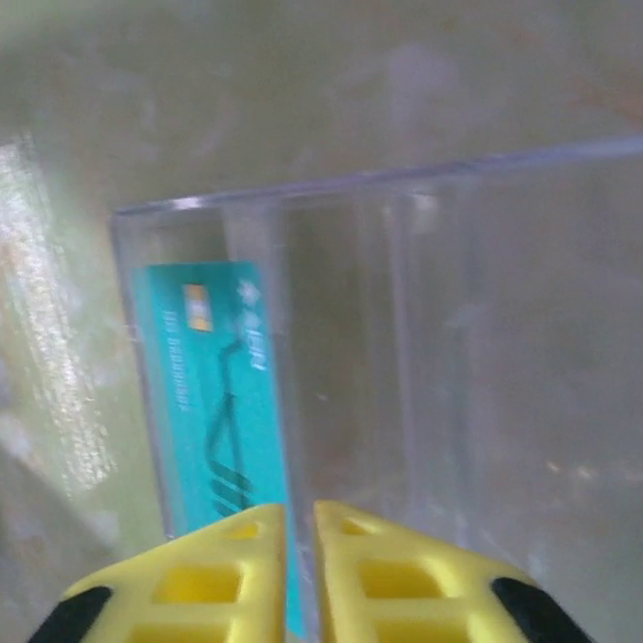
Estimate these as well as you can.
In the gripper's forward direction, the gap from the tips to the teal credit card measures 3.7 centimetres.
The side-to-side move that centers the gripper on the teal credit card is 2.0 centimetres left.
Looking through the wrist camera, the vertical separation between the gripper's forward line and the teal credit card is 1.5 centimetres up.
